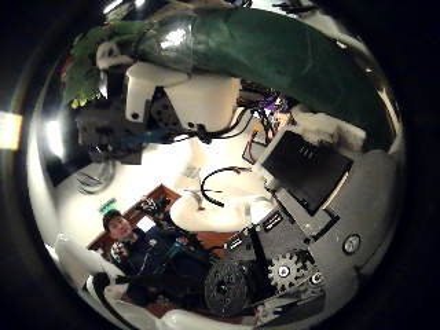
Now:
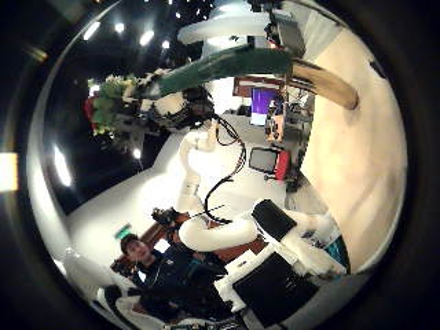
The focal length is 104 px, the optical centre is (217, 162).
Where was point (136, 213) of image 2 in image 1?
[123, 188]
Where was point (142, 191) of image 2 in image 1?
[131, 166]
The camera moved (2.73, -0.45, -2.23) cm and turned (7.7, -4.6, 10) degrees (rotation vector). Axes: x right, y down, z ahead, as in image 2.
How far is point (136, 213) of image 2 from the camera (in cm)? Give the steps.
In image 1: (123, 188)
Lens distortion: too large to triangulate
Estimated depth ~ 120.0 cm
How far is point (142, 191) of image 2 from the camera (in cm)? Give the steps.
In image 1: (131, 166)
Lens distortion: too large to triangulate
Estimated depth ~ 162.2 cm
